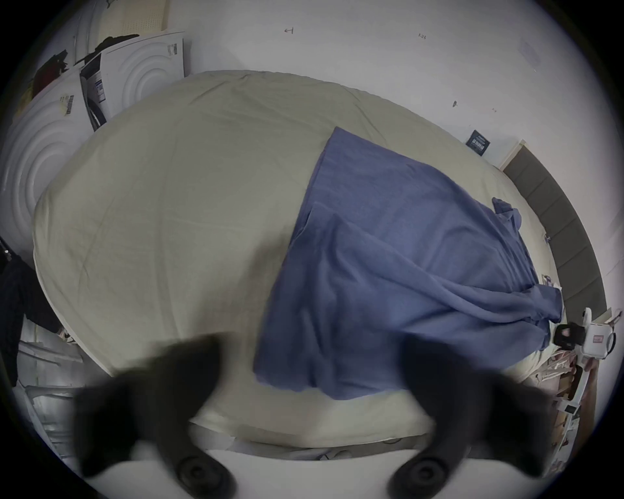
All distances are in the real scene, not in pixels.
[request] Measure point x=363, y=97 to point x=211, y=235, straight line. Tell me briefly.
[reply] ~30.3 inches
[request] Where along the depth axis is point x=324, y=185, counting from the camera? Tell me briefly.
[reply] Depth: 8.7 inches.
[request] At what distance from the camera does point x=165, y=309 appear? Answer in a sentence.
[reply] It's 5.1 inches away.
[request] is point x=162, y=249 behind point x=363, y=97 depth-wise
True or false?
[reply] False.
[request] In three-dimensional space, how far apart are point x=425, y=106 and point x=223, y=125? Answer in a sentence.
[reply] I'd say 43.6 inches.
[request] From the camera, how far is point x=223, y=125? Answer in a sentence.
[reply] Its depth is about 10.0 inches.
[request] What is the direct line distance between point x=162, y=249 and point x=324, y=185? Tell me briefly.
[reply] Estimated: 7.9 inches.
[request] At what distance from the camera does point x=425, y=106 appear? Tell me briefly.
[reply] Somewhere near 28.0 inches.
